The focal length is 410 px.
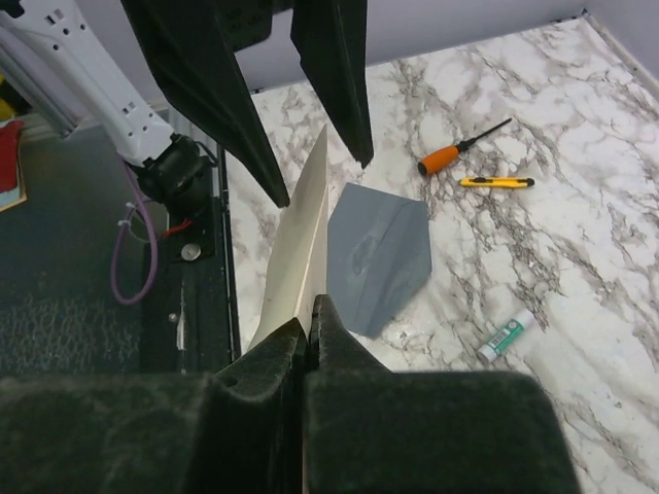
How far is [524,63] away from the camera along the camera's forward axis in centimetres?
71.7

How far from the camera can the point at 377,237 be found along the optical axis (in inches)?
22.93

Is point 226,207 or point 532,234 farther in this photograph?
point 226,207

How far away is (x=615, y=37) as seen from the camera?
2.375ft

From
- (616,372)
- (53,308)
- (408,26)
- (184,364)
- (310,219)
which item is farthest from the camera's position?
(408,26)

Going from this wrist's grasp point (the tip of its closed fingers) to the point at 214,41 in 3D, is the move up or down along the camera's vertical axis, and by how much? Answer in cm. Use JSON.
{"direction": "up", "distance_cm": 9.1}

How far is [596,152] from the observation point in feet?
1.989

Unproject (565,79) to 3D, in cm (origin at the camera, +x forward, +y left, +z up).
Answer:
(68.7, -40.1, 29.3)

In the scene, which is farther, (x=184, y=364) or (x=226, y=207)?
(x=226, y=207)

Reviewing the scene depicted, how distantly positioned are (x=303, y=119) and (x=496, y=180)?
0.345 metres

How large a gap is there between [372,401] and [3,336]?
740 mm

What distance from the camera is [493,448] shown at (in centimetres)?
3.0

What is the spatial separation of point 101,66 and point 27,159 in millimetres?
481

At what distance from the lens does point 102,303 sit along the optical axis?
587mm

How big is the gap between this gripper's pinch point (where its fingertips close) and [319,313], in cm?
2.8

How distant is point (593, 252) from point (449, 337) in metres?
0.228

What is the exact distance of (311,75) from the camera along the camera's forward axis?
7.60 inches

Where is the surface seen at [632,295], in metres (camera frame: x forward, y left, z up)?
(0.498, -0.374, -0.057)

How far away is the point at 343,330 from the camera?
4.16 inches

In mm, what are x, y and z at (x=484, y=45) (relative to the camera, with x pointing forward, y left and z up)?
(753, -286, 385)

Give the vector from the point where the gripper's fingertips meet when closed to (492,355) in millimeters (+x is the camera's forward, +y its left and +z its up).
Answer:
(320, -193, -104)

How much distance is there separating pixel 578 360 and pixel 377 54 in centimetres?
64.4

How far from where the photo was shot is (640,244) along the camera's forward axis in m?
0.528

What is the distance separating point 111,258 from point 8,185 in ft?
0.957

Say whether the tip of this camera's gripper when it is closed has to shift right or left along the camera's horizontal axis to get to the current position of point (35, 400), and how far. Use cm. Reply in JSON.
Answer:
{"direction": "left", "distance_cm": 1.9}

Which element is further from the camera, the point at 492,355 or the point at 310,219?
the point at 492,355

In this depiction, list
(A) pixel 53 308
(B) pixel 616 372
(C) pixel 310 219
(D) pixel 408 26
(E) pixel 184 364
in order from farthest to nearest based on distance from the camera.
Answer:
(D) pixel 408 26
(A) pixel 53 308
(E) pixel 184 364
(B) pixel 616 372
(C) pixel 310 219
